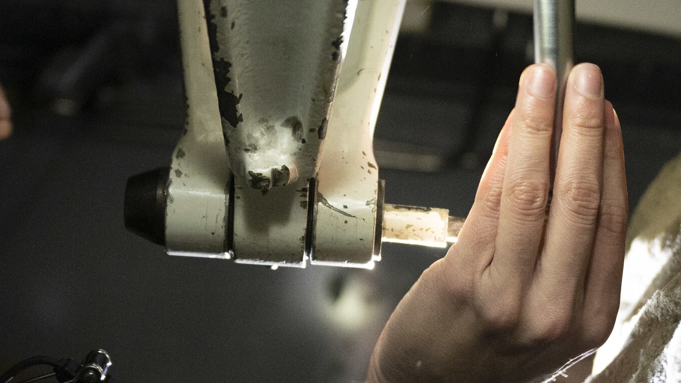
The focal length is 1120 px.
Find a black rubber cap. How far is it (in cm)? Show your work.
Pixel: (147, 205)
Edge pixels: (146, 239), (148, 171)
Size in the image = sqrt((148 - 146)^2 + (239 - 171)^2) = 68 px
Actual size: about 3.6 cm
Depth = focal length * actual size / size in the image = 1120 * 3.6 / 68 = 59.3 cm
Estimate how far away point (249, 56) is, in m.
0.504
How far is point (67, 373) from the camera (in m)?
0.633
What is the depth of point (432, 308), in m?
0.638
